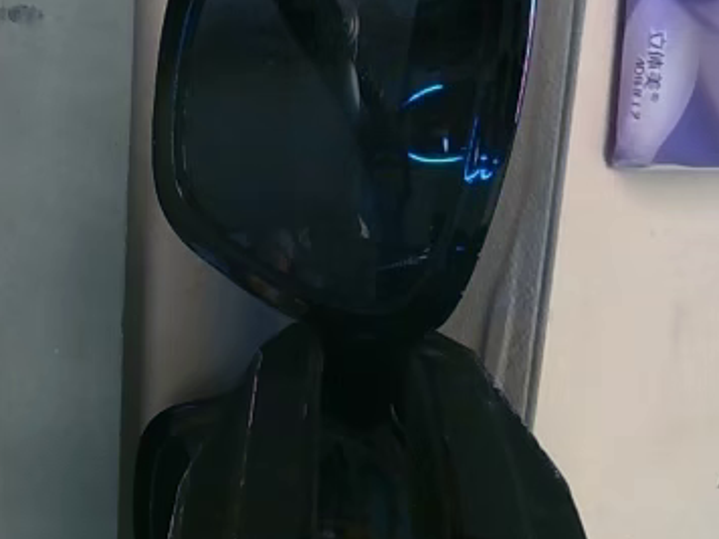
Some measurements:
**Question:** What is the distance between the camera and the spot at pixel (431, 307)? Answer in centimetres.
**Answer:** about 10.9 cm

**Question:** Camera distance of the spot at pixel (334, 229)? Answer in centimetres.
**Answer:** about 11.1 cm

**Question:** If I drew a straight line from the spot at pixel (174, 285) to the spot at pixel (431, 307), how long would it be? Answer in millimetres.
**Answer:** about 63 mm

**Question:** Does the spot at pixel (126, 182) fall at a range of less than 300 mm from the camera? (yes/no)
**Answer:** yes

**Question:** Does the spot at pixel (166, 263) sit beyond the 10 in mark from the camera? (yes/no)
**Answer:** no

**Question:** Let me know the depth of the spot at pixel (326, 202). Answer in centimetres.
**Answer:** about 11.1 cm

